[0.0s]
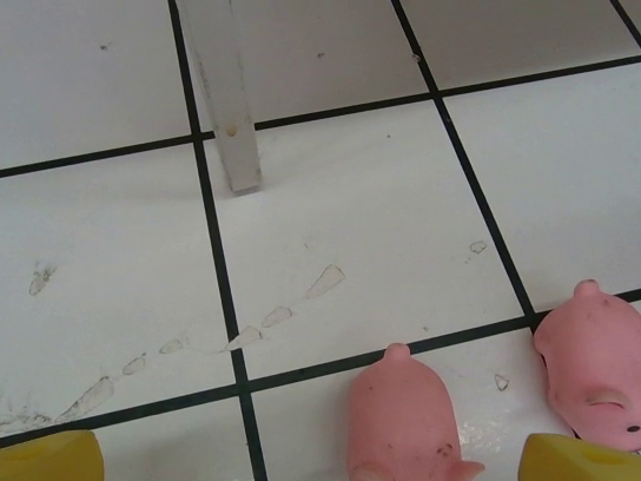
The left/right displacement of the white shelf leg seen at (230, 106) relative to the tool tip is 2.3 centimeters to the left.
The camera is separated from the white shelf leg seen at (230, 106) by 13.2 centimeters.
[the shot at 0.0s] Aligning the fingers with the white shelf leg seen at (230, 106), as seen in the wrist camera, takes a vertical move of 5.9 centimeters up.
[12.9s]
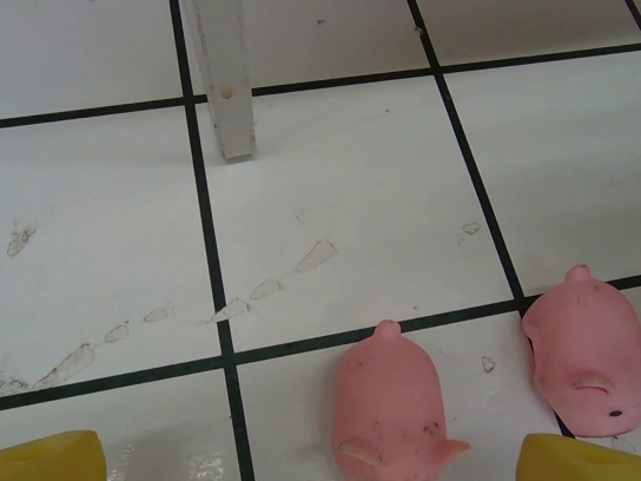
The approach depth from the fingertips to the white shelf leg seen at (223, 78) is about 7.2 centimeters.
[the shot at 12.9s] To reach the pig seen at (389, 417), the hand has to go right.
